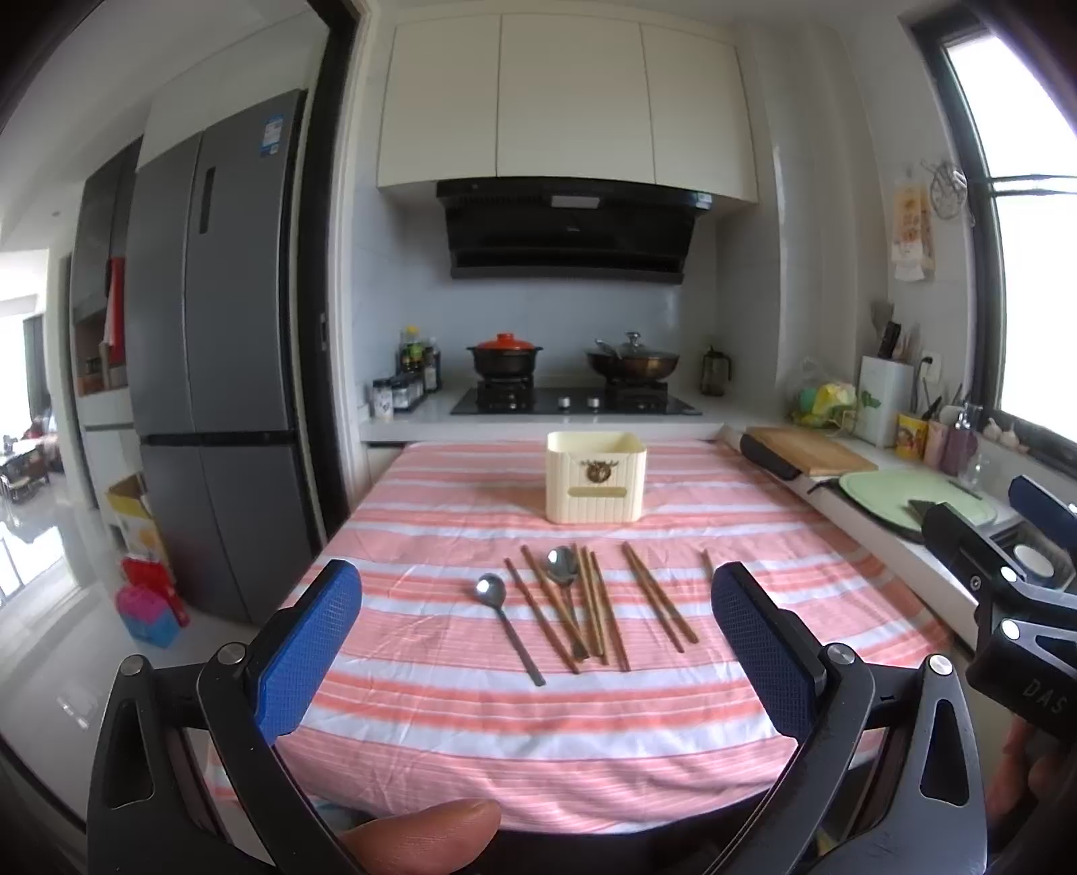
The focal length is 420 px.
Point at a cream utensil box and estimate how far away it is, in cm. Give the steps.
Pixel: (596, 472)
Edge pixels: (546, 477), (644, 477)
Apparent span = 644 - 546 = 98 px
Actual span: about 16.0 cm
Depth = focal length * actual span / apparent span = 420 * 16.0 / 98 = 68.6 cm
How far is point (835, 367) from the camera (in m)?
1.046
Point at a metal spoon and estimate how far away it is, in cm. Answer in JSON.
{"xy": [488, 587], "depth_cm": 48.3}
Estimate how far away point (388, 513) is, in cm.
69.8
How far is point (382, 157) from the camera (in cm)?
103.5
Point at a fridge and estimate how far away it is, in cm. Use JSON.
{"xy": [229, 493], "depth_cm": 107.9}
